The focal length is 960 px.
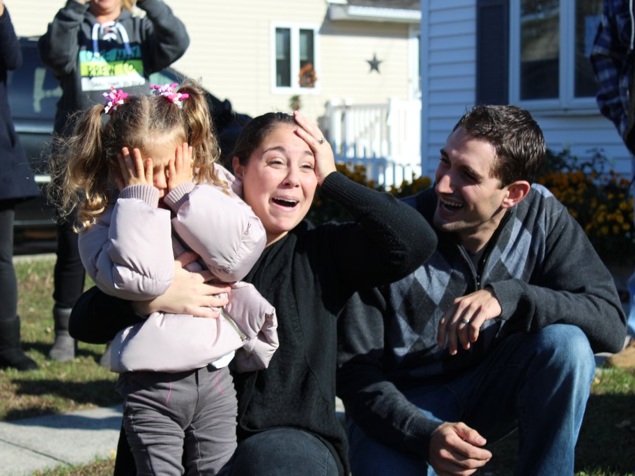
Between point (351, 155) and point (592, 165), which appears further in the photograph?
point (351, 155)

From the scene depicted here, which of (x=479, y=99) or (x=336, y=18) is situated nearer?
(x=479, y=99)

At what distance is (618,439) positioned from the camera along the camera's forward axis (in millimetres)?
4102

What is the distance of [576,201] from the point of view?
7.83 meters

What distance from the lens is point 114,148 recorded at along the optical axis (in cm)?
266

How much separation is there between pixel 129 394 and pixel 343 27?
2209cm

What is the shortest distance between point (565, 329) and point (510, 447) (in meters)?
1.36

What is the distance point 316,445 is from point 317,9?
71.8 feet

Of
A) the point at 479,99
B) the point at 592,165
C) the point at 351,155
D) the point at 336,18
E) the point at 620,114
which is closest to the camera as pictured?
the point at 620,114

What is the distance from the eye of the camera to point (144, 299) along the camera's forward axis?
2508mm

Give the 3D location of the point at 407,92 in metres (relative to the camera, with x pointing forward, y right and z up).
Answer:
(24.64, 2.32, 3.75)

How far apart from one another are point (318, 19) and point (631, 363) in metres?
19.5

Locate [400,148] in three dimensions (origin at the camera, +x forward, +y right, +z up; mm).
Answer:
(17424, 1512, 1639)

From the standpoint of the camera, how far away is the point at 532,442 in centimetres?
284

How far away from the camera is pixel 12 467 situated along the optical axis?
12.9 feet

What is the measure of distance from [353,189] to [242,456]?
0.79 metres

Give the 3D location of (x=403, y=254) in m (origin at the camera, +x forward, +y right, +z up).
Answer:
(2.66, 0.24, -0.05)

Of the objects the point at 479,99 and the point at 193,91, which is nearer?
the point at 193,91

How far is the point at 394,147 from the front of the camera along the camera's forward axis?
17347 millimetres

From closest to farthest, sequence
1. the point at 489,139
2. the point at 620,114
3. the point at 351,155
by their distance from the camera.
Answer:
the point at 489,139 < the point at 620,114 < the point at 351,155

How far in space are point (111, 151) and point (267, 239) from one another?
506 millimetres

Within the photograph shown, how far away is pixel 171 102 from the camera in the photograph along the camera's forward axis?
273cm

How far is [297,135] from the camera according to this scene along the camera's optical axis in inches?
108
